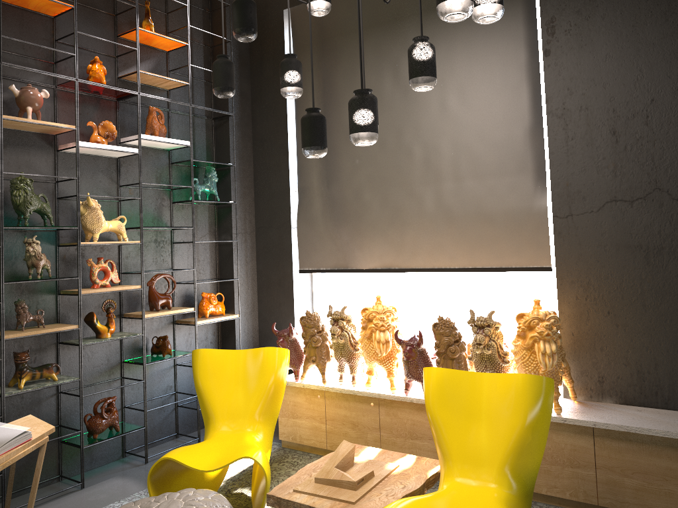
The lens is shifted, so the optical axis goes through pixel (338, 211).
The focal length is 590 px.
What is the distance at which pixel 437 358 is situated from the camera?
3693 millimetres

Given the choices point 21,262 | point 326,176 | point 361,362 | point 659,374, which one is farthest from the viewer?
point 326,176

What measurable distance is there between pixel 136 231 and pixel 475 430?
302 centimetres

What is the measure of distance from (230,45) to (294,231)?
1761 millimetres

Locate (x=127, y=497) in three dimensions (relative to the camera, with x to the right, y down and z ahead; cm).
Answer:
(-133, 179, 367)

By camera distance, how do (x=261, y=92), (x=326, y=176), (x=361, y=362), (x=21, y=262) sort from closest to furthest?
(x=21, y=262)
(x=361, y=362)
(x=326, y=176)
(x=261, y=92)

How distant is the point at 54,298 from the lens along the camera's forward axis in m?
4.06

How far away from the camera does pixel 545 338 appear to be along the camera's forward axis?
128 inches

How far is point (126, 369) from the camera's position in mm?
4477

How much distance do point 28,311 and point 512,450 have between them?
3021 millimetres

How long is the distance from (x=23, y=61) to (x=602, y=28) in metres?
3.78

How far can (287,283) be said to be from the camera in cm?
525

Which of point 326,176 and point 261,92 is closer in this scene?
point 326,176

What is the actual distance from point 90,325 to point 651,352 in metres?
3.62

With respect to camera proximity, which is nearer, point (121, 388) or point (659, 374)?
point (659, 374)

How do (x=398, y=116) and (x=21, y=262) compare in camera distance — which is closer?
(x=21, y=262)

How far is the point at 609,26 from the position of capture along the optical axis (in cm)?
356

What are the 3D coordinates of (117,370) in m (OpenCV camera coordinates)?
(-1.67, 1.20, 4.42)

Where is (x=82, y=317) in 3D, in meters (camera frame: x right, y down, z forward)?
(-1.85, 0.77, 4.21)

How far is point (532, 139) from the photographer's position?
13.2ft

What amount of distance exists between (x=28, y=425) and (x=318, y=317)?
1.95 m

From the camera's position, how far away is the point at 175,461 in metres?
3.15

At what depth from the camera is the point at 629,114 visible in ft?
11.4
